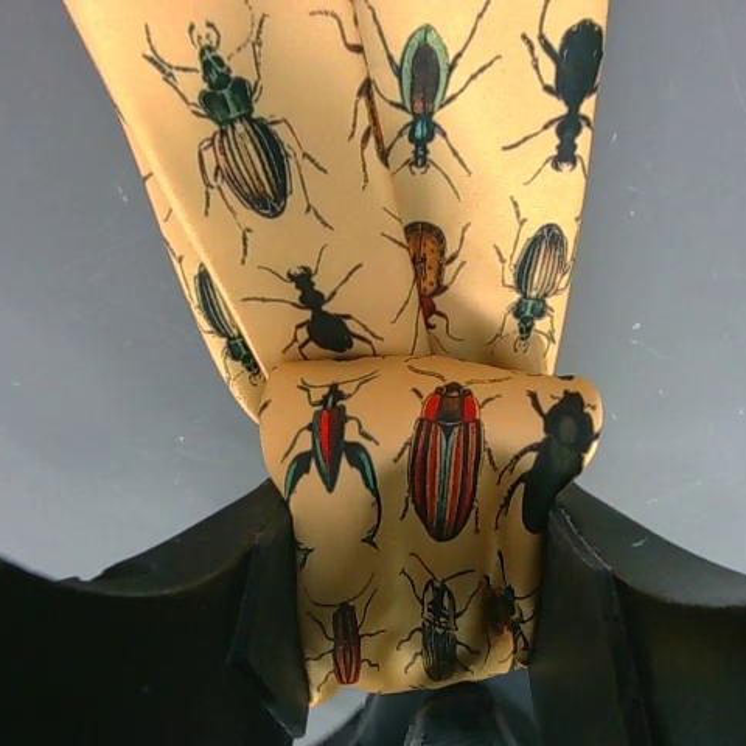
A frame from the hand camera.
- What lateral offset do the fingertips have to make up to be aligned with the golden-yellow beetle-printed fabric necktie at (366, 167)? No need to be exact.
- 1 cm to the left, more or less.
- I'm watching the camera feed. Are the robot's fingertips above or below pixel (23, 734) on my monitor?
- In the 2D image, the robot's fingertips are above pixel (23, 734).
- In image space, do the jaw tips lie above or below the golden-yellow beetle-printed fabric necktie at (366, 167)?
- The jaw tips appear below the golden-yellow beetle-printed fabric necktie at (366, 167) in the photo.
